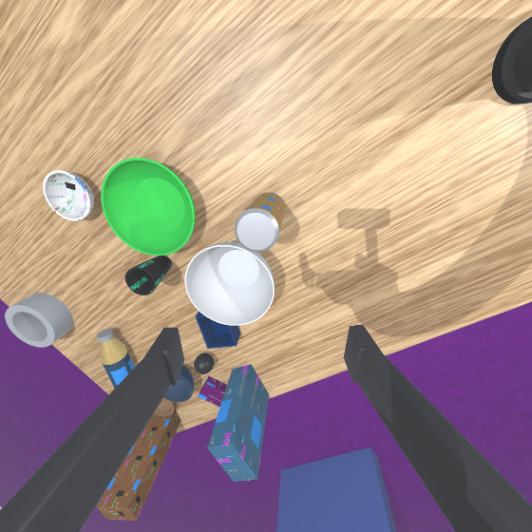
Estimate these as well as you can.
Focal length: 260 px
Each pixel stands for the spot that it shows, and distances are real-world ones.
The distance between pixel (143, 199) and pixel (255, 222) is 10 inches.
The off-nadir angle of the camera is 25 degrees.
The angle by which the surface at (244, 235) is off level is 1 degree.
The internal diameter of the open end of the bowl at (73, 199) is 3 inches.
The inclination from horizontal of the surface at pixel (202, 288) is 67 degrees.
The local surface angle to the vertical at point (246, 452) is 1 degree.
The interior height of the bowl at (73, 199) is 1 inch.
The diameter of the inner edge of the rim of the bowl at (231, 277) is 5 inches.
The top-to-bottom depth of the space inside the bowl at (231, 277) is 3 inches.
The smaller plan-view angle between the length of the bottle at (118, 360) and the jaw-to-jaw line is 83 degrees.
